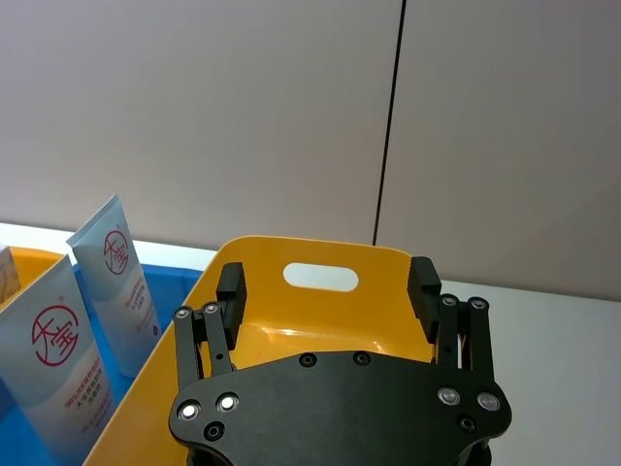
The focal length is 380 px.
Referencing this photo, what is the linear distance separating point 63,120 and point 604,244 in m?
0.71

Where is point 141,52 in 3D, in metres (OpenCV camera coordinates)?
(-0.199, -0.207, 0.441)

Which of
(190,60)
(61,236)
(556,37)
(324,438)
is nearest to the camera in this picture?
(324,438)

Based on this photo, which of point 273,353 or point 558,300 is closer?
point 273,353

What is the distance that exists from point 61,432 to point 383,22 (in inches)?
17.33

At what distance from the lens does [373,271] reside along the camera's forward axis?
37.8cm

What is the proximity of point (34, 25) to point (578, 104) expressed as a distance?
2.008ft

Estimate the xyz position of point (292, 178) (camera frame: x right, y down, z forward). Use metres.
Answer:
(-0.025, -0.068, 0.493)

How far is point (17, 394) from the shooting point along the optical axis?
0.22 meters

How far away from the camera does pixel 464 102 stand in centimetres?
40.8

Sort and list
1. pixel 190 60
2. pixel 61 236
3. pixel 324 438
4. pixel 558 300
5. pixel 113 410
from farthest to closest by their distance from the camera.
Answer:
1. pixel 61 236
2. pixel 558 300
3. pixel 190 60
4. pixel 113 410
5. pixel 324 438

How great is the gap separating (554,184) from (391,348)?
10.32 inches

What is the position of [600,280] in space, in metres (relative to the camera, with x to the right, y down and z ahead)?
(0.373, 0.064, 0.489)

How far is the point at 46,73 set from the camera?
1.552ft

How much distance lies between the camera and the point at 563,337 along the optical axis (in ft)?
1.48

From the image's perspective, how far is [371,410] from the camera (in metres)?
0.10

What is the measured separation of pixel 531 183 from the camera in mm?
437

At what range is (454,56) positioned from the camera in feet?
1.27

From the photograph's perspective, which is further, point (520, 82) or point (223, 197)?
point (223, 197)

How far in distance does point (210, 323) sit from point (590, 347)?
18.84 inches

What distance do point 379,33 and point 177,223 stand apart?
14.91 inches

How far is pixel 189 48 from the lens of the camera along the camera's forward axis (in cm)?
42.8

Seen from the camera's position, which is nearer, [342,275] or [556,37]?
[556,37]
